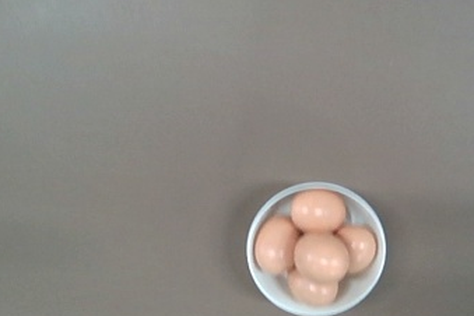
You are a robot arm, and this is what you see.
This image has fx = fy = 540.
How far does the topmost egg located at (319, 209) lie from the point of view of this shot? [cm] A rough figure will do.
The topmost egg located at (319, 209) sits about 45 cm away.
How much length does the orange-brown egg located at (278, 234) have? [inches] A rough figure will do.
Around 2 in long.
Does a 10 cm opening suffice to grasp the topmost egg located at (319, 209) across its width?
yes
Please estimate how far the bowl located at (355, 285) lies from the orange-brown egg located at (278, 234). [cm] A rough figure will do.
It's about 9 cm.
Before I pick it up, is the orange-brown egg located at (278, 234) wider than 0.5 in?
yes
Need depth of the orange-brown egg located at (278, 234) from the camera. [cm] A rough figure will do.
Estimated at 46 cm.
